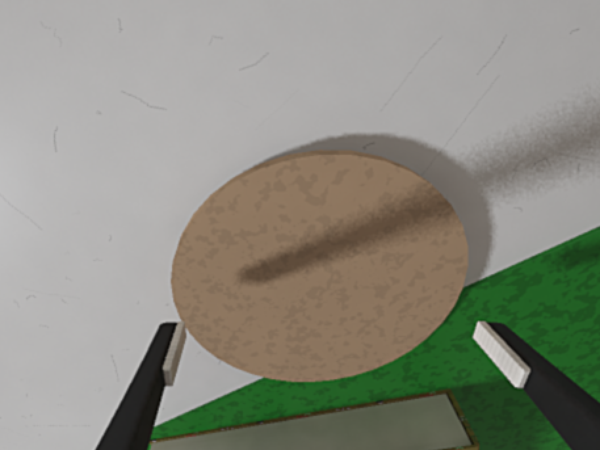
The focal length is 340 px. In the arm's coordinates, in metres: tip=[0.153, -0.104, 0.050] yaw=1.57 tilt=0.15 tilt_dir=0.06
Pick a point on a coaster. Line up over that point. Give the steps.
Coaster: pixel (319, 265)
Going straight down, the gripper lands at: (321, 296)
Offset right in the picture ≈ -0.002 m
Offset up in the picture ≈ 0.014 m
Picture right, in the arm's axes = (cos(yaw), sin(yaw)) = (cos(1.57), sin(1.57)) = (0.001, 1.000)
Picture up, in the arm's axes = (-sin(yaw), cos(yaw)) = (-1.000, 0.001)
Move = offset right × picture right + offset up × picture up = -0.002 × (0.001, 1.000) + 0.014 × (-1.000, 0.001) = (-0.014, -0.002) m
Goal = tip + move = (0.153, -0.104) + (-0.014, -0.002) = (0.139, -0.106) m
Length of the move = √((-0.014)² + (-0.002)²) = 0.014 m
Lined up before moving (within 0.02 m)? 0.014 < 0.02, so yes
